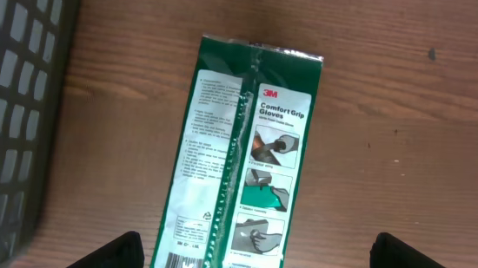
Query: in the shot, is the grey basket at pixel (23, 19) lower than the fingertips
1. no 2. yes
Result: 1. no
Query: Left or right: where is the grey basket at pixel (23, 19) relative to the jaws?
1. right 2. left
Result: 2. left
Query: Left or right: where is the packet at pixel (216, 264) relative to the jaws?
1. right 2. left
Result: 2. left
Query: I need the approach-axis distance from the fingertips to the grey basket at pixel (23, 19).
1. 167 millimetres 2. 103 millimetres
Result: 1. 167 millimetres
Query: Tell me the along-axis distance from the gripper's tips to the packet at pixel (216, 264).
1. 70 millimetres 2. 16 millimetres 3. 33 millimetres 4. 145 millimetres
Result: 4. 145 millimetres
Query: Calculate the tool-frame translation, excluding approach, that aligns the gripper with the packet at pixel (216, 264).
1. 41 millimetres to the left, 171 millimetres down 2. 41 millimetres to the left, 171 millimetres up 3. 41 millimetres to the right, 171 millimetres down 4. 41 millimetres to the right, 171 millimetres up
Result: 1. 41 millimetres to the left, 171 millimetres down
